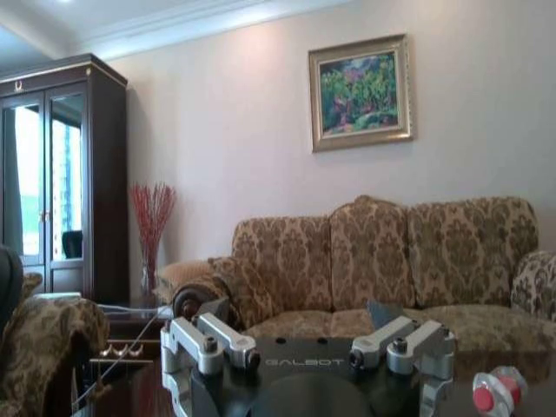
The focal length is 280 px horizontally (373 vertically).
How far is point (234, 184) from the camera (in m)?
2.464
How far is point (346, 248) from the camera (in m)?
1.938
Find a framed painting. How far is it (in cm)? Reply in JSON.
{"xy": [360, 91], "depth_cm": 227.3}
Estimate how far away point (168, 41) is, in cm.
268.1
